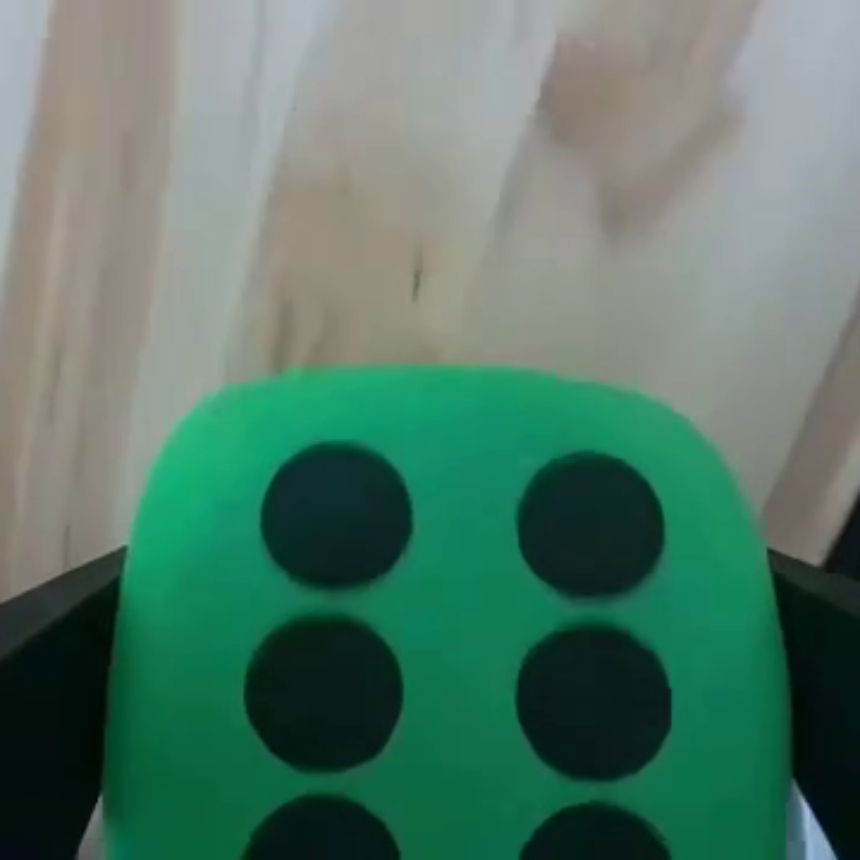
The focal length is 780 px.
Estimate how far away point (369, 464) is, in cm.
8.2
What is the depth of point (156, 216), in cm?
15.0
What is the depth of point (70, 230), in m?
0.150
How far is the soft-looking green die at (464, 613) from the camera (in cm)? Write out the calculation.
Physical size ≈ 7.4 cm
Edge pixels: (120, 613), (775, 613)
Size in the image = 775 - 120 = 655 px
Distance = focal length × physical size / size in the image = 780 × 7.4 / 655 = 8.8 cm
